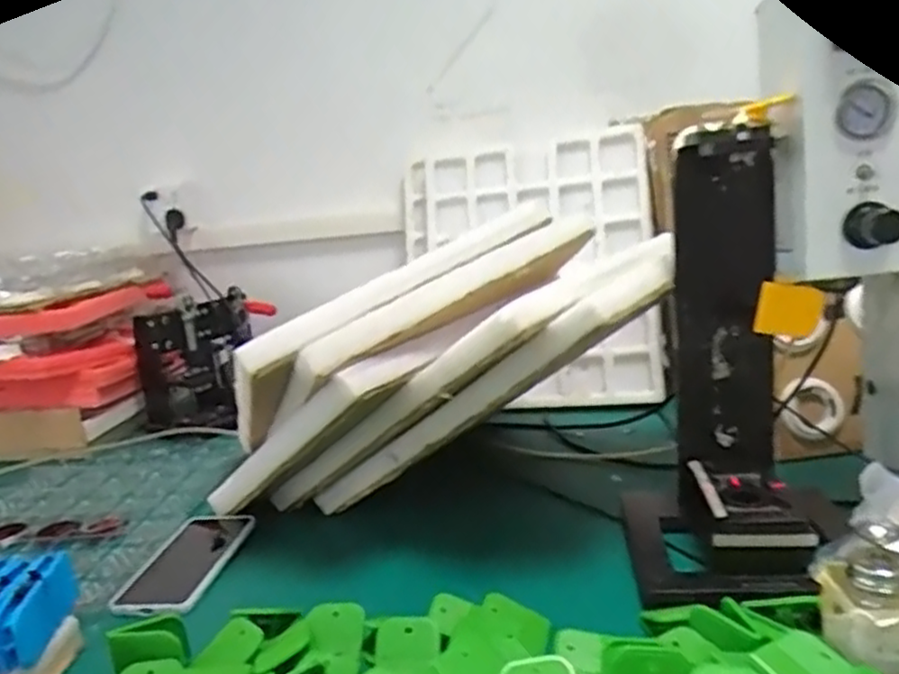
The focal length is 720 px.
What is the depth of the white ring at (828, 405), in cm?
84.5
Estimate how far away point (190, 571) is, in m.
0.733
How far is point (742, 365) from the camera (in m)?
0.545
